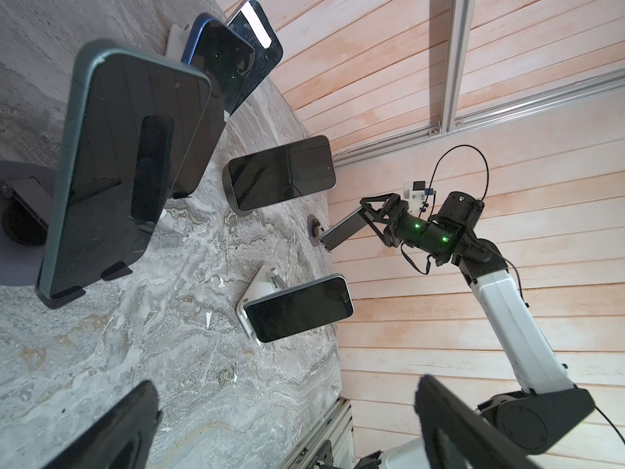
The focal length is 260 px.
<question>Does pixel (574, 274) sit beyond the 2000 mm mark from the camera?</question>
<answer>no</answer>
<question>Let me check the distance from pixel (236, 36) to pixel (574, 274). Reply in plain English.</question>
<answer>In the real scene, pixel (236, 36) and pixel (574, 274) are separated by 880 mm, point to point.</answer>
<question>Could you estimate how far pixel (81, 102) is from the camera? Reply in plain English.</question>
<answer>The depth of pixel (81, 102) is 91 mm.</answer>
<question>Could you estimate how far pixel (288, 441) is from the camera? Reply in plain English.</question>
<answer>Relative to the camera, pixel (288, 441) sits at a depth of 449 mm.</answer>
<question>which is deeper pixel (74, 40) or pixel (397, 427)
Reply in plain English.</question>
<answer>Measured from the camera, the farther of pixel (74, 40) and pixel (397, 427) is pixel (397, 427).</answer>
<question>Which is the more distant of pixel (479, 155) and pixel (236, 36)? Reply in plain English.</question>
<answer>Between pixel (479, 155) and pixel (236, 36), the one lying at greater depth is pixel (479, 155).</answer>
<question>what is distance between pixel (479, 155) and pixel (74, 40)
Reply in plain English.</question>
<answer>A straight line from pixel (479, 155) to pixel (74, 40) would be 907 mm long.</answer>
